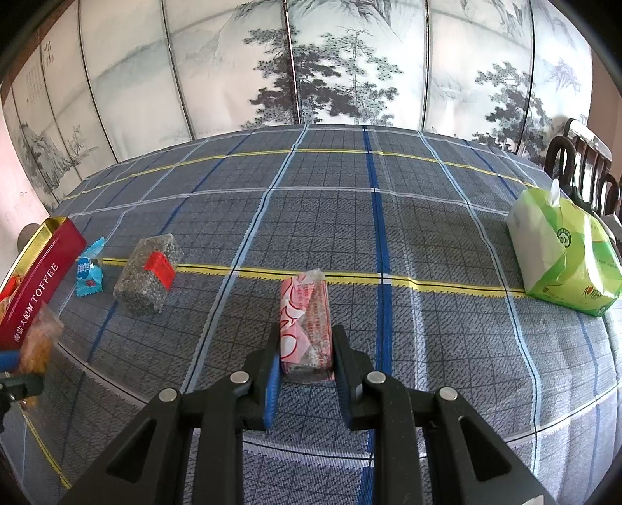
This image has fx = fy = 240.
Measure the width of the pink snack bar from the image. Report lengths in cm.
2.2
What's nearer the camera in this picture, the pink snack bar or the red label at (158, 263)?
pink snack bar
